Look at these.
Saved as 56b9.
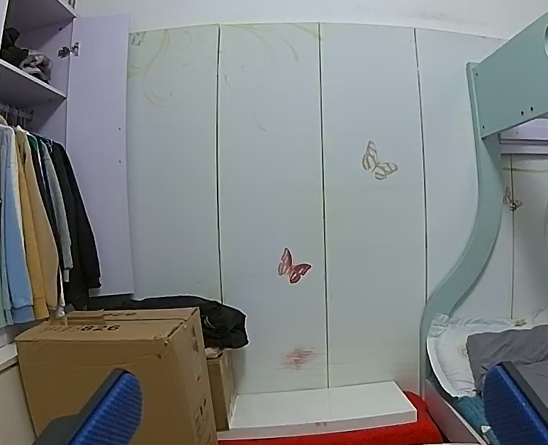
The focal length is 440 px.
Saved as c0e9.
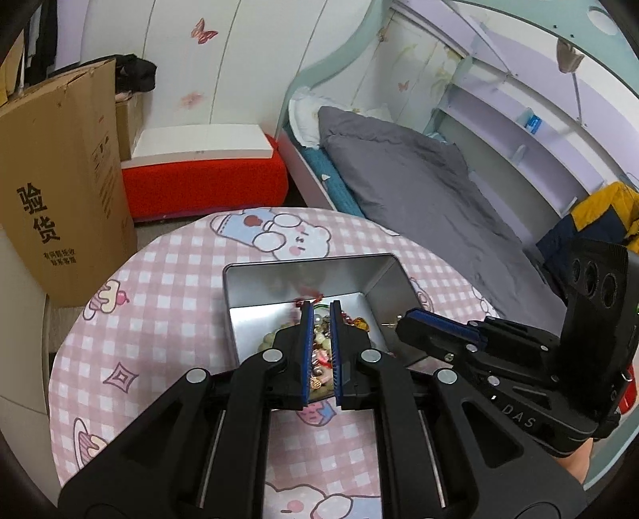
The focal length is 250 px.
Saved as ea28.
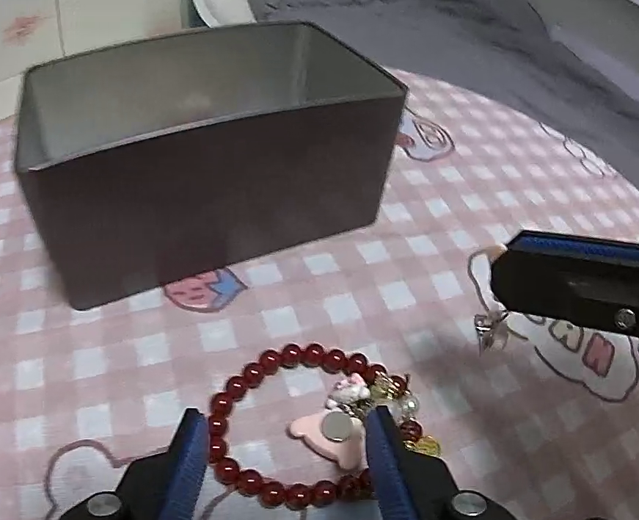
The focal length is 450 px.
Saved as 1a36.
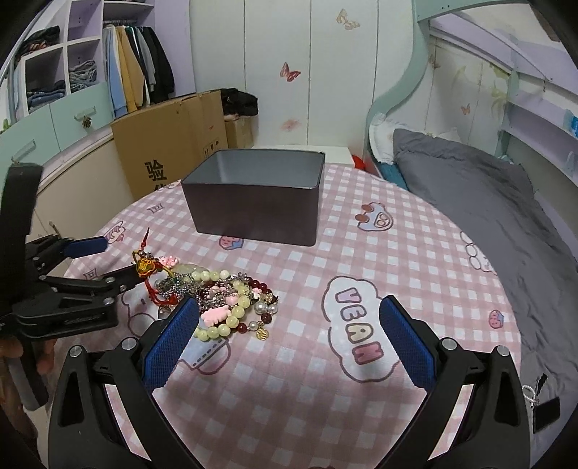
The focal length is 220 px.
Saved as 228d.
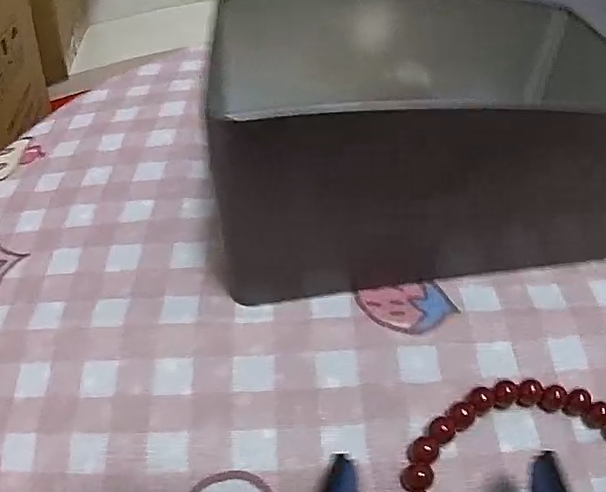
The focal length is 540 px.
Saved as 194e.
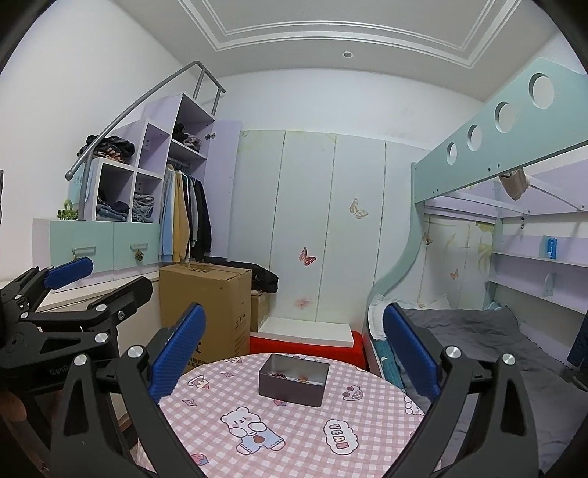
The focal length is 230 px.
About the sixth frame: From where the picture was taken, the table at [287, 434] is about 0.30m away.
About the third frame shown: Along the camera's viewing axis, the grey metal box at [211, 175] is 0.15m out.
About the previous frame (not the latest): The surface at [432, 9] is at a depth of 0.20m.
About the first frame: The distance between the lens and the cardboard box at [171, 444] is 0.92m.
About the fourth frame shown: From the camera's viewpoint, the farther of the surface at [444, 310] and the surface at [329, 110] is the surface at [329, 110].
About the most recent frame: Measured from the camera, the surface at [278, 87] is 1.68m away.
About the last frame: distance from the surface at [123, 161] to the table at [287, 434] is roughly 1.29m
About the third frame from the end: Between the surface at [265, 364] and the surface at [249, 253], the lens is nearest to the surface at [265, 364].
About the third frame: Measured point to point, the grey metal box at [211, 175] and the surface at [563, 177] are 0.24m apart.
